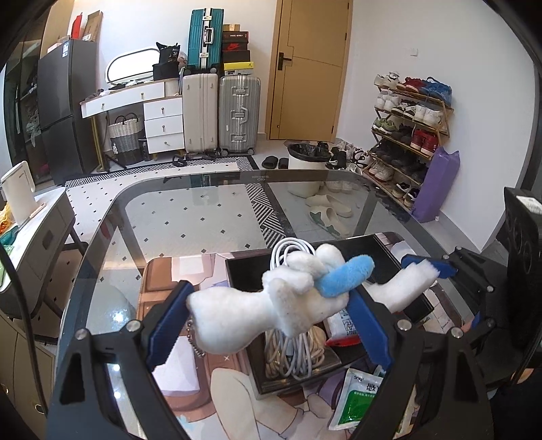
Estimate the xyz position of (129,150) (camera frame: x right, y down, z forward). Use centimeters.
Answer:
(-130.2, -69.8, 151.9)

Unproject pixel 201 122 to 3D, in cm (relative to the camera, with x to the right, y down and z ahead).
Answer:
(-58.5, -87.2, 154.9)

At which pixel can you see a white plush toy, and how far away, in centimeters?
(271, 305), 9.1 centimeters

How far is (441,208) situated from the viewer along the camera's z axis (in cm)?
124.5

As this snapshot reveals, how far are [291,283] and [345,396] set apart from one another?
15.7cm

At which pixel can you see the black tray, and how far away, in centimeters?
(359, 245), 23.1 centimeters

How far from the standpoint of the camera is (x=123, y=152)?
1516mm

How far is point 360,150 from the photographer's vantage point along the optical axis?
74.98 inches

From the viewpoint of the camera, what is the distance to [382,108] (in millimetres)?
1339

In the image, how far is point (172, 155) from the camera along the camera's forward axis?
1.701m

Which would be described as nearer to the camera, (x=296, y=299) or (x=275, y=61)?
(x=296, y=299)

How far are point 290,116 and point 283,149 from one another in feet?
1.653

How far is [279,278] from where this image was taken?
9.7cm

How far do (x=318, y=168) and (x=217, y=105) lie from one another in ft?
3.491

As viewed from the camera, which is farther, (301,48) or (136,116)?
(301,48)

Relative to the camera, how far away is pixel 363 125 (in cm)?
196.3

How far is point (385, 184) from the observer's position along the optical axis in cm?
164.5

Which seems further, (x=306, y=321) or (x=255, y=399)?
(x=255, y=399)

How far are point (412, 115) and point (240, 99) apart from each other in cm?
136.4
